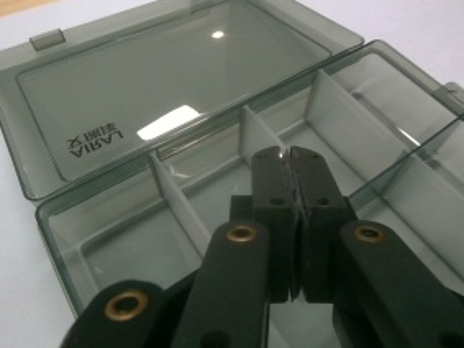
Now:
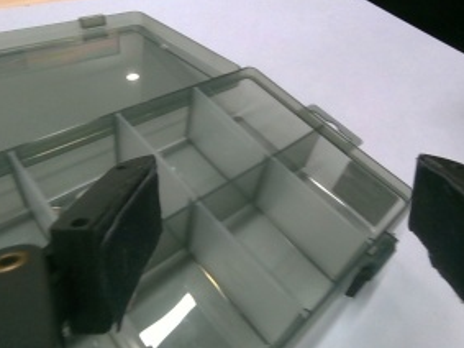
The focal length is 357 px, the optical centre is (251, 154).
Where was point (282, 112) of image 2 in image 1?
[414, 92]
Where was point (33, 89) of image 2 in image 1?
[153, 71]
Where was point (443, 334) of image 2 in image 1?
out of view
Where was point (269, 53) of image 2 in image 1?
[387, 12]
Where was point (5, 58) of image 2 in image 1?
[125, 39]
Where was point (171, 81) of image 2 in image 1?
[283, 54]
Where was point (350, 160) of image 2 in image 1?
out of view
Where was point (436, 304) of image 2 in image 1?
out of view
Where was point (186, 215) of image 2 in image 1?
hidden
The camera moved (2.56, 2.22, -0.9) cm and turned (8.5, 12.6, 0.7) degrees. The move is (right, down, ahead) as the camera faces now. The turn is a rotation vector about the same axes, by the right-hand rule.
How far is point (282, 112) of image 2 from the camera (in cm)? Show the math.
In image 1: (414, 92)
Lens distortion: small
Without the rotation = (414, 92) rotated by (-8.5, -12.6, -0.7) degrees = (324, 147)
Parallax in x = 324 - 282 = 42 px
Pixels from centre = 324 - 251 = 73 px
Depth = (focal length × move right - pixels from centre × move ahead) / parallax = (357 × 2.56 - 73 × (-0.9)) / 42 = (913.92 - (-65.7)) / 42 = 979.62 / 42 = 23.3 cm
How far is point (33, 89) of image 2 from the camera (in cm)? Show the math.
In image 1: (153, 71)
Lens distortion: small
Without the rotation = (153, 71) rotated by (-8.5, -12.6, -0.7) degrees = (64, 122)
Parallax in y = 122 - 89 = 33 px
Pixels from centre = 122 - 154 = -32 px
Depth = (focal length × move down - pixels from centre × move ahead) / parallax = (357 × 2.22 - (-32) × (-0.9)) / 33 = (792.54 - 28.8) / 33 = 763.74 / 33 = 23.1 cm
